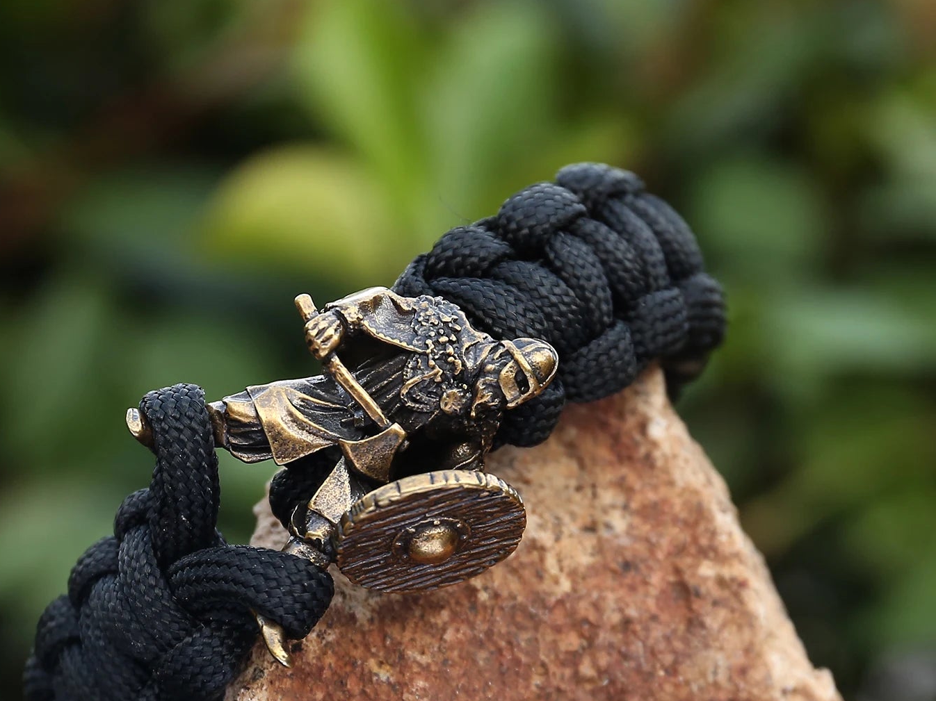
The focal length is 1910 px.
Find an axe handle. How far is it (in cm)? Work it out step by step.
Pixel: (343, 371)
Endpoints: (296, 297), (382, 429)
Span in pixels = √((382 - 296)² + (429 - 297)²) = 158 px
Physical span ≈ 1.2 cm
Distance = focal length × physical span / span in pixels = 1910 × 1.2 / 158 = 14.5 cm
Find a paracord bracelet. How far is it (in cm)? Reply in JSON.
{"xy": [359, 469], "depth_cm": 14.1}
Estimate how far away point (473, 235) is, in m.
0.153
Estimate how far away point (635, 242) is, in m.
0.155
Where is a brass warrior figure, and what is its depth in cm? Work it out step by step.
Pixel: (383, 401)
Endpoints: (233, 454), (546, 344)
Span in pixels = √((546 - 233)² + (454 - 344)²) = 332 px
Physical span ≈ 2.5 cm
Distance = focal length × physical span / span in pixels = 1910 × 2.5 / 332 = 14.4 cm
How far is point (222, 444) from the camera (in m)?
0.143
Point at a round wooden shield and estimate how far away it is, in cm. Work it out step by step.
Pixel: (430, 531)
Endpoints: (336, 553), (523, 508)
Span in pixels = √((523 - 336)² + (553 - 508)²) = 192 px
Physical span ≈ 1.4 cm
Distance = focal length × physical span / span in pixels = 1910 × 1.4 / 192 = 13.9 cm
